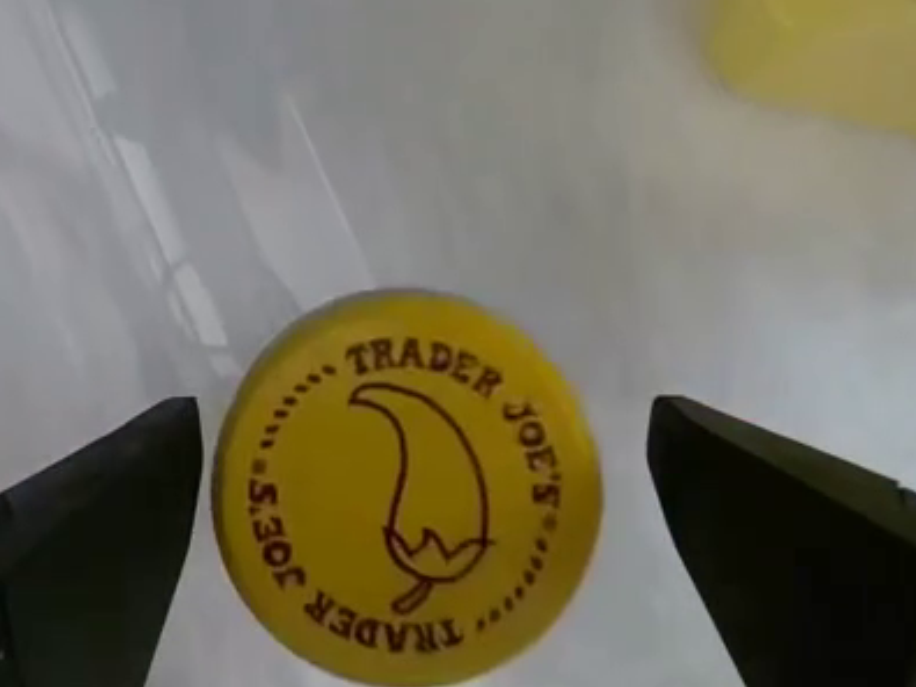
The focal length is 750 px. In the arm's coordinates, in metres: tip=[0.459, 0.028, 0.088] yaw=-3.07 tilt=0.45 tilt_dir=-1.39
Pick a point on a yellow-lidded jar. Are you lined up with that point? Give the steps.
Yellow-lidded jar: pixel (409, 488)
Spot straight below the gripper: (434, 428)
Gap right in the image ≈ -0.003 m
Gap up in the image ≈ -0.005 m
Image right, in the arm's axes = (cos(yaw), sin(yaw)) = (cos(-3.07), sin(-3.07)) = (-0.997, -0.072)
Image up, in the arm's axes = (-sin(yaw), cos(yaw)) = (0.072, -0.997)
Move = gap right × image right + gap up × image up = -0.003 × (-0.997, -0.072) + (-0.005) × (0.072, -0.997) = (0.003, 0.005) m
Target = tip + move = (0.459, 0.028) + (0.003, 0.005) = (0.462, 0.033) m
Length of the move = √(0.003² + 0.005²) = 0.006 m
Lined up (within 0.02 m)? 0.006 < 0.02, so yes
